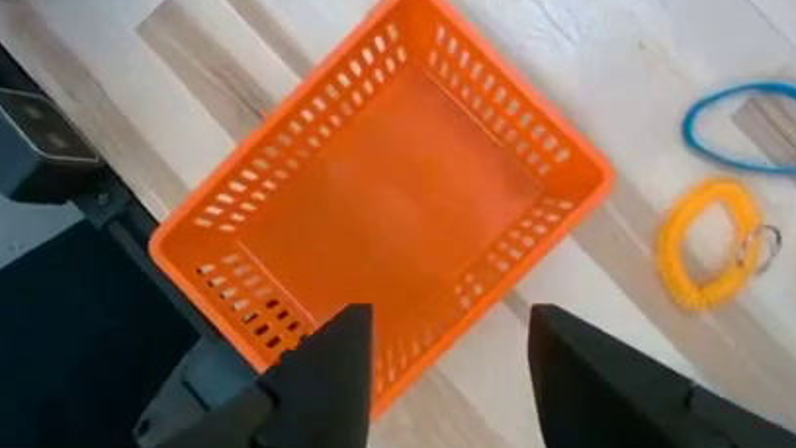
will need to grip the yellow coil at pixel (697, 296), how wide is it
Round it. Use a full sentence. The estimated width of the yellow coil at pixel (697, 296) is 5 cm.
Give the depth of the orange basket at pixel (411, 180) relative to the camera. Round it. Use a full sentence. By my estimate, the orange basket at pixel (411, 180) is 30 cm from the camera.
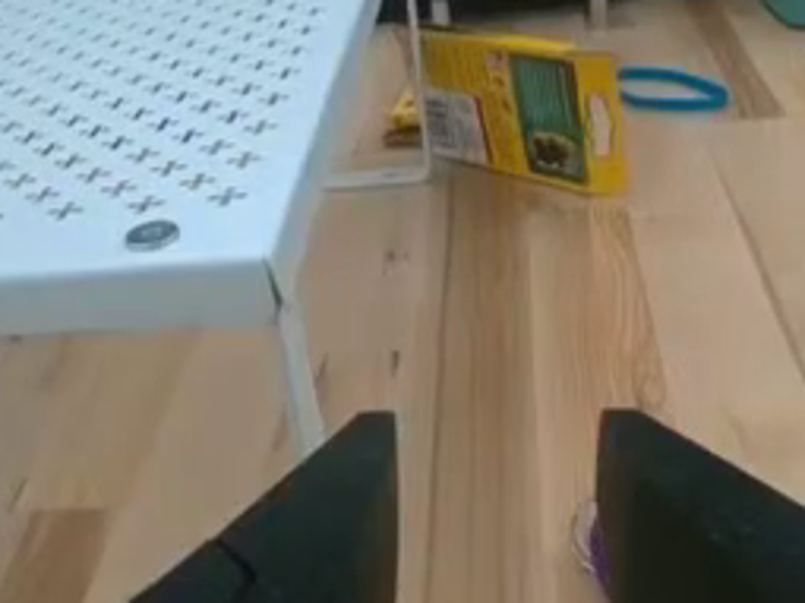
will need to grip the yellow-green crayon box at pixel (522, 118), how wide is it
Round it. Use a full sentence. The estimated width of the yellow-green crayon box at pixel (522, 118) is 6 cm.
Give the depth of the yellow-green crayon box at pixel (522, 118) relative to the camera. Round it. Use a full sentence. By my estimate, the yellow-green crayon box at pixel (522, 118) is 47 cm from the camera.
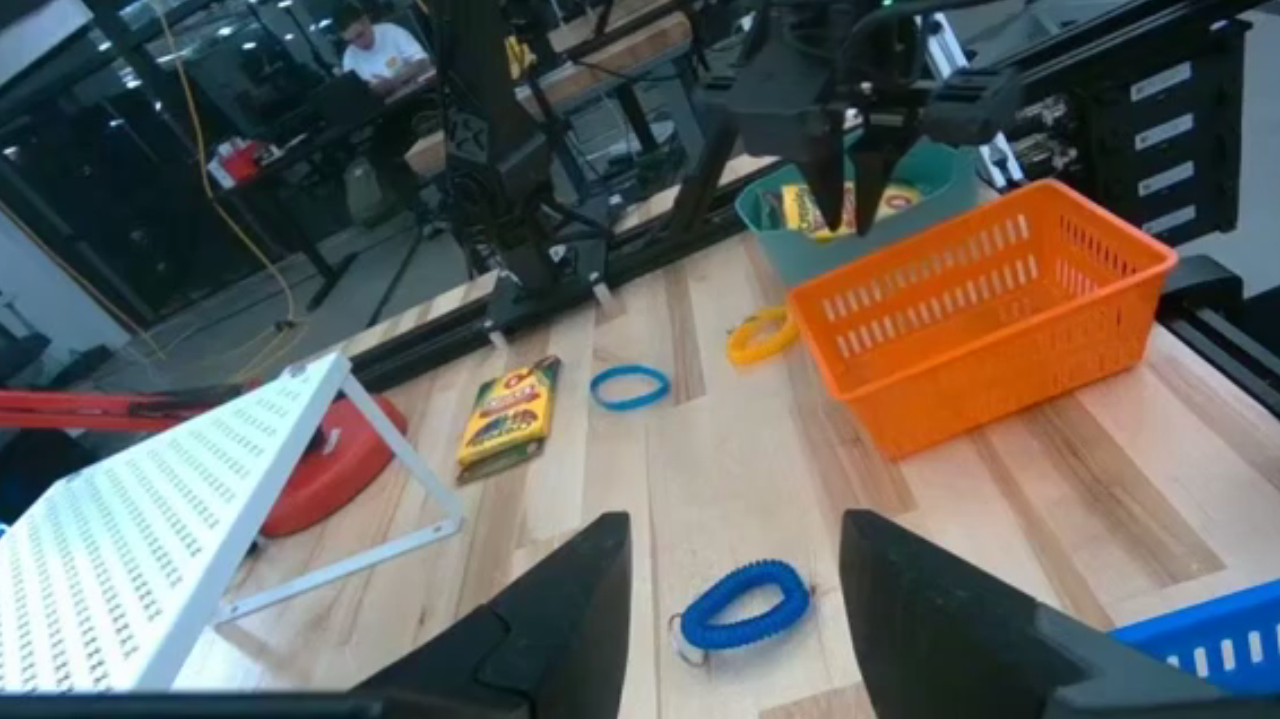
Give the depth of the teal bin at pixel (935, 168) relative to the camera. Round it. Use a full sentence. By my estimate, the teal bin at pixel (935, 168) is 51 cm from the camera.
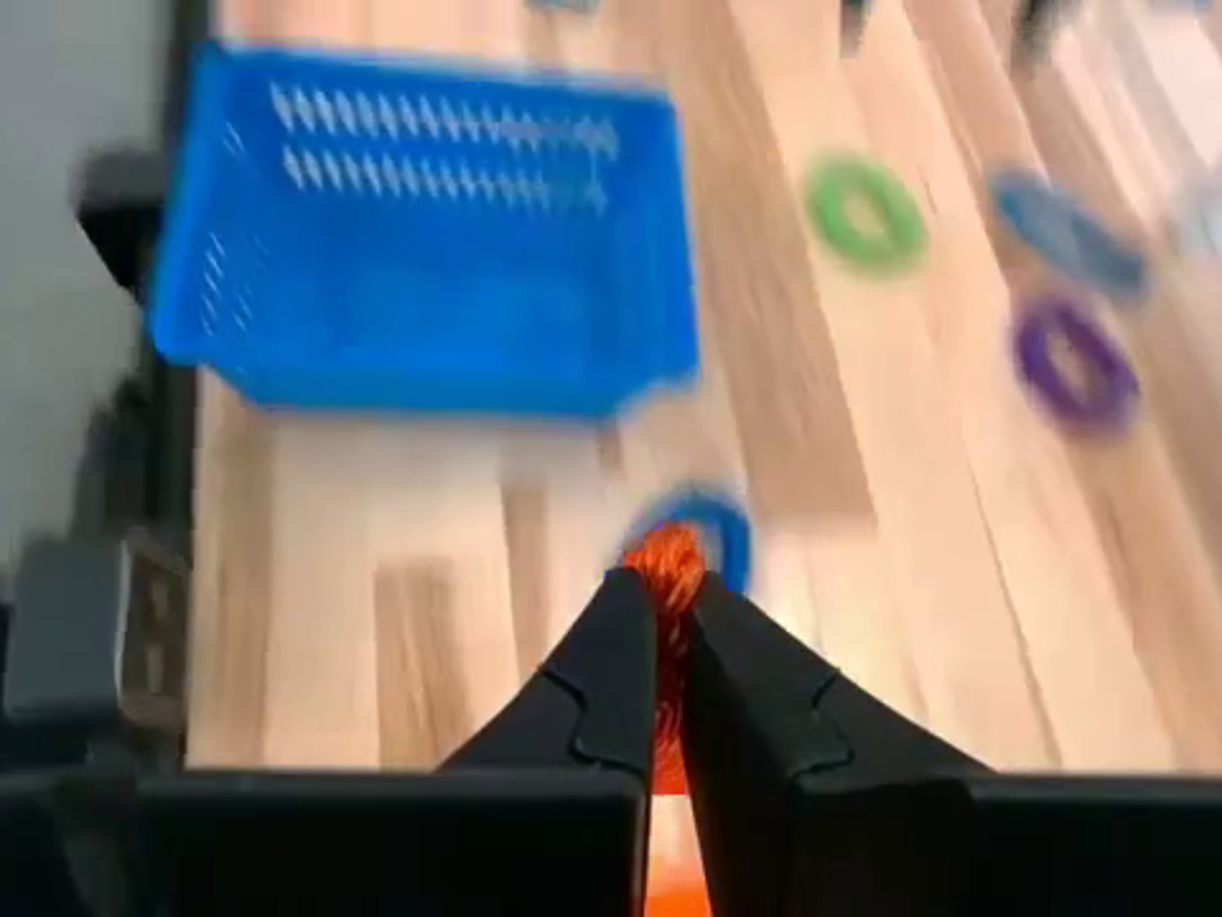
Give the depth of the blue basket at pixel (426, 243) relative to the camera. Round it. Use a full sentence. By my estimate, the blue basket at pixel (426, 243) is 31 cm from the camera.
